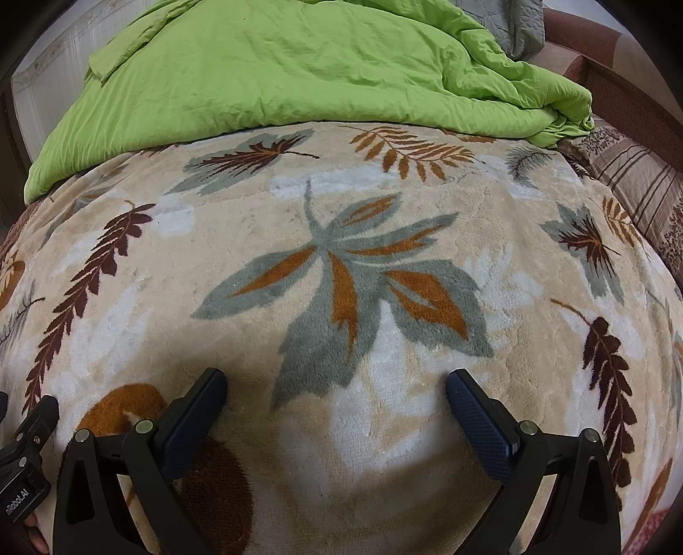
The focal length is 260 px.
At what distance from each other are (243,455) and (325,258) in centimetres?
10.9

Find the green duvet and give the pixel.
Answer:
[278, 64]

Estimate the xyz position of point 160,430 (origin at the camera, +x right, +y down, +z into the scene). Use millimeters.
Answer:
(-55, 42, 60)

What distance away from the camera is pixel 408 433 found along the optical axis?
0.09 meters

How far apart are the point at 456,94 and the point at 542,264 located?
1.360ft

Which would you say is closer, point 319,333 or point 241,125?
point 319,333

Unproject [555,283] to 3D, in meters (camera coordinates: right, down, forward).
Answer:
(0.151, -0.008, 0.134)

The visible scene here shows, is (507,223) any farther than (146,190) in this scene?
No

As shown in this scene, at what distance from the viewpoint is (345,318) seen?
12.5 centimetres

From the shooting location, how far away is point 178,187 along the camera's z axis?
0.20 meters

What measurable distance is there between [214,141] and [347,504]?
1.261ft

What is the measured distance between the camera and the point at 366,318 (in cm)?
12.5

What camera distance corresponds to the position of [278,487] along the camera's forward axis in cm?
7.6

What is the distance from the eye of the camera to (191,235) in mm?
161

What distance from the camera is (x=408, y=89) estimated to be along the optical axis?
0.961ft

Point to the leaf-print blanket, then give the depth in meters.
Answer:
[491,205], 0.167 meters

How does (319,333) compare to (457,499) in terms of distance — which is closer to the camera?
(457,499)

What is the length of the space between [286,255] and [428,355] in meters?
0.09

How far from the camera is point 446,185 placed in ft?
0.63
